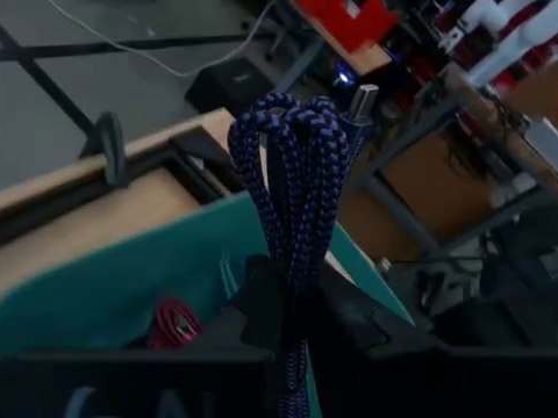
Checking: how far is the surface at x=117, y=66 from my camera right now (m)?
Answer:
~1.910 meters
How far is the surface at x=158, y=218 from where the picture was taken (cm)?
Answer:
~36.5 centimeters
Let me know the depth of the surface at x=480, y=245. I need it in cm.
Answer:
~248.9 centimeters
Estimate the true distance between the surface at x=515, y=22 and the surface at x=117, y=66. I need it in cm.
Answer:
~182.8 centimeters
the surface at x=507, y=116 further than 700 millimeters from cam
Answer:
yep
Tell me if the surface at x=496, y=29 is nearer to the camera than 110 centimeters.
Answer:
nope
